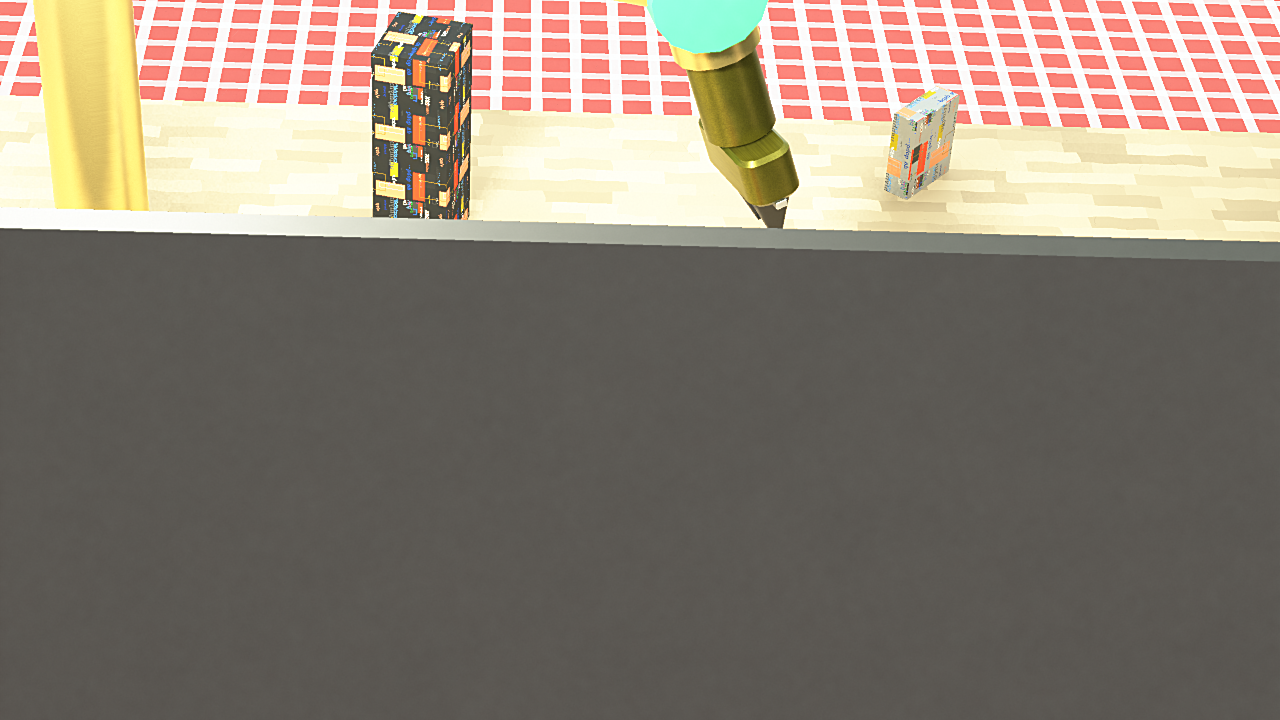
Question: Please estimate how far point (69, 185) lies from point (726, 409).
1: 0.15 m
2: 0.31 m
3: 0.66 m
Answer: 3

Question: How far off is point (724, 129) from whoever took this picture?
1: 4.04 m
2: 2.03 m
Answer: 2

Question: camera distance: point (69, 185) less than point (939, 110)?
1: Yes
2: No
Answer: 1

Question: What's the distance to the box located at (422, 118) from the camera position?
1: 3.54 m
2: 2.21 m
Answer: 2

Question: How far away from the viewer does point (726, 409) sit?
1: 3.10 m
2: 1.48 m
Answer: 2

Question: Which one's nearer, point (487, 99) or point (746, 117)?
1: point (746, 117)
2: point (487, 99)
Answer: 1

